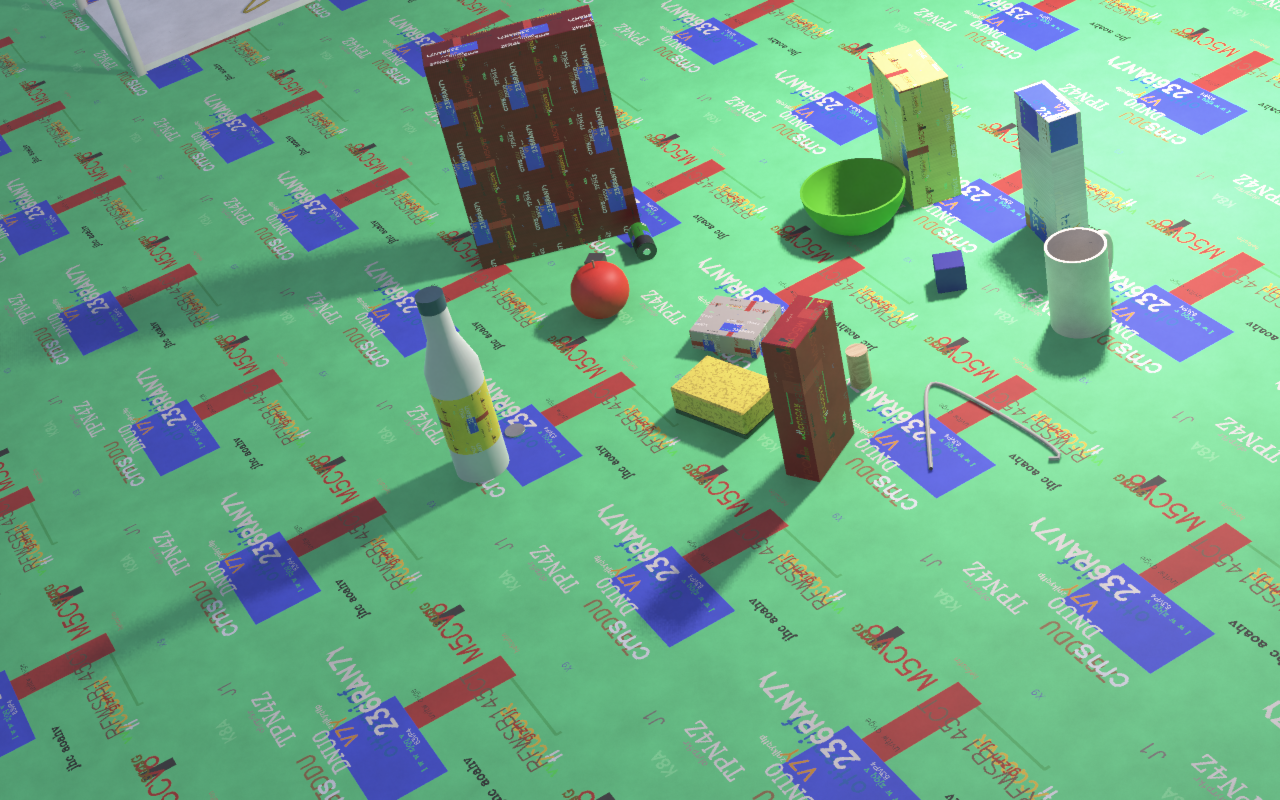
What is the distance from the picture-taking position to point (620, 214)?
8.155 ft

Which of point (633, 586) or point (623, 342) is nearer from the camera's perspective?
point (633, 586)

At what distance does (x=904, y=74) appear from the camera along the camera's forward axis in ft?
7.703

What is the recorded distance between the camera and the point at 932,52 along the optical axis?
2711mm

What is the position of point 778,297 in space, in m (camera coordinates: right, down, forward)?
(0.162, -0.120, 2.331)

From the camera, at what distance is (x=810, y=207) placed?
237.4 centimetres

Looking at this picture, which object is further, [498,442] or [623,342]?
[623,342]

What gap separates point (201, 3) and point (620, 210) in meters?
1.144

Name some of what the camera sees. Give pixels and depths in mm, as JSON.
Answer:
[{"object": "mug", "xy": [1079, 281], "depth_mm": 2115}, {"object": "block", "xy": [949, 271], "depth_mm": 2256}]

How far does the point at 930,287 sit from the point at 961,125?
1.154ft

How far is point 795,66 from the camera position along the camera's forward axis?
9.038 ft

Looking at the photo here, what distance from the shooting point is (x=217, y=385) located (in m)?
2.416

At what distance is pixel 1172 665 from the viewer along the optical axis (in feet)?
5.813

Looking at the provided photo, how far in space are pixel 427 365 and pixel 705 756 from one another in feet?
1.781

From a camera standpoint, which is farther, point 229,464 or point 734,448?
point 229,464

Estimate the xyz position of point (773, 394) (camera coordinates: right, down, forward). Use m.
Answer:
(0.134, -0.006, 2.011)

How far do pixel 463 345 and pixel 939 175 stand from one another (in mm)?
663

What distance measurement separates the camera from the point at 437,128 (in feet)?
9.238
